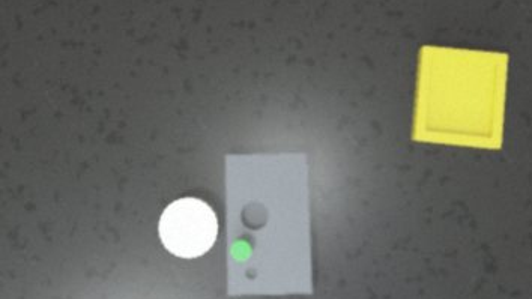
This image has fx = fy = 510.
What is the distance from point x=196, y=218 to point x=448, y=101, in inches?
10.4
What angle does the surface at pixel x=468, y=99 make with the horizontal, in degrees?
0
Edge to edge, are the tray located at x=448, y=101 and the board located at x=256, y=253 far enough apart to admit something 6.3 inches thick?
Nope.
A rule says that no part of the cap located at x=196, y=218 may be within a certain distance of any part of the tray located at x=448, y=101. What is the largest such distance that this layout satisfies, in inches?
7.9
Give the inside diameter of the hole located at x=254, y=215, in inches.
1.0
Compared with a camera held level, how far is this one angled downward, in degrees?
86
